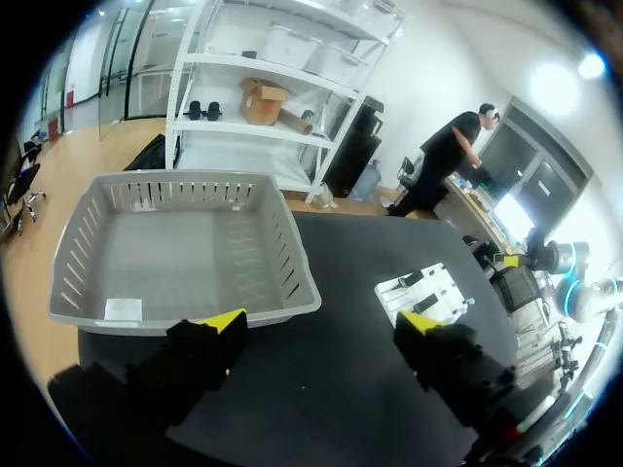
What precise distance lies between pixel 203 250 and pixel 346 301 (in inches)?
9.28

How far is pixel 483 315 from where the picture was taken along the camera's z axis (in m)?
0.456

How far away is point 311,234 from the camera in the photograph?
38.6 cm

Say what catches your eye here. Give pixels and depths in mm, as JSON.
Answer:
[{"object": "grey slotted plastic box", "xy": [185, 180], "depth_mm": 270}]

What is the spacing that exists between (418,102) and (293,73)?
4.910ft

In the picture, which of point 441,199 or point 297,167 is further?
point 441,199

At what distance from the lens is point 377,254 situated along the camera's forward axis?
428 millimetres

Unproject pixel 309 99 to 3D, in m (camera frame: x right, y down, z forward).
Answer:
(-0.098, -1.163, 1.441)

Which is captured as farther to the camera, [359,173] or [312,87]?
[359,173]

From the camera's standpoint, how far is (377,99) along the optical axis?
1.550 meters

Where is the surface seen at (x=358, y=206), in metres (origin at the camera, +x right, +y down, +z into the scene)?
(0.382, -0.313, 2.023)

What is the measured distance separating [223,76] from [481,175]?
9.735ft

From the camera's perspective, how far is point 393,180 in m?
2.476

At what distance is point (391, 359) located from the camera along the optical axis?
268 millimetres

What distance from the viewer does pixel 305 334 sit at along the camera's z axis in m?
0.252

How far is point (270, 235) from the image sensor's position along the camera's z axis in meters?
0.313

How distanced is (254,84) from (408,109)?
62.14 inches

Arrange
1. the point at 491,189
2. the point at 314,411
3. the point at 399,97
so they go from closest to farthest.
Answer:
the point at 314,411 < the point at 399,97 < the point at 491,189
